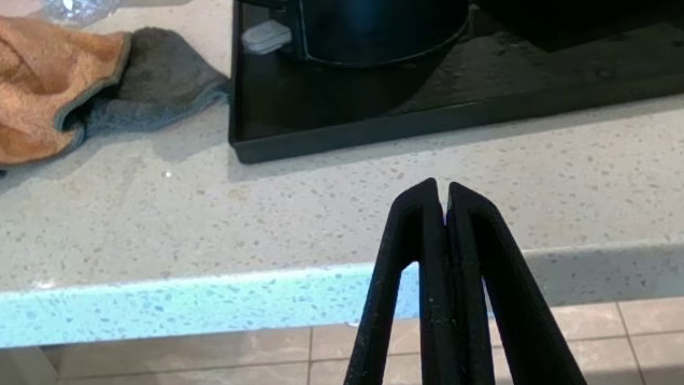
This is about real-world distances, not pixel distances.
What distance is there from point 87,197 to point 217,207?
0.080 m

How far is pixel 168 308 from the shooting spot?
35.6 centimetres

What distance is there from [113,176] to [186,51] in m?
0.133

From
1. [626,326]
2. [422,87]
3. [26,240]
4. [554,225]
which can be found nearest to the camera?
[554,225]

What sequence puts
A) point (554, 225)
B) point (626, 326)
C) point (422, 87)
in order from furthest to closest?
1. point (626, 326)
2. point (422, 87)
3. point (554, 225)

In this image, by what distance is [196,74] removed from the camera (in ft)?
1.588

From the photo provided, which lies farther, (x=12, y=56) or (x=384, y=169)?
(x=12, y=56)

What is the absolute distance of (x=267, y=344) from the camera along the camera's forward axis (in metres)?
1.438

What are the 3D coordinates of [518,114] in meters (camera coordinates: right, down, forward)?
(0.103, -0.045, 0.402)

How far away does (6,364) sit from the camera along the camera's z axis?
51.35 inches

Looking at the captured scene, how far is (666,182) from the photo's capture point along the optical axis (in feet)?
1.152

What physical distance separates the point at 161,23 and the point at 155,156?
189mm

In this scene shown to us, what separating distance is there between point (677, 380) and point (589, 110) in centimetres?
103.6

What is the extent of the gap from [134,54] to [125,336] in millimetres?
224

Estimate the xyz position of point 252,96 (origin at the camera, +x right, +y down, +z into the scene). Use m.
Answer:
(-0.056, -0.061, 0.455)

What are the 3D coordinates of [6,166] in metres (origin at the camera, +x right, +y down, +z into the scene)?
(-0.195, -0.015, 0.419)

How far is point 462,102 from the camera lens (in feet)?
1.299

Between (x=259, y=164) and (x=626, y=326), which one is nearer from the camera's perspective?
(x=259, y=164)

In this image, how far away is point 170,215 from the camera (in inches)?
15.11

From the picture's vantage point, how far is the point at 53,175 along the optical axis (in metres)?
0.426

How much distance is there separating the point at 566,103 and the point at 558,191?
0.068 m

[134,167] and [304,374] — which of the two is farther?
[304,374]

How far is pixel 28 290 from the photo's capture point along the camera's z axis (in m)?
0.356
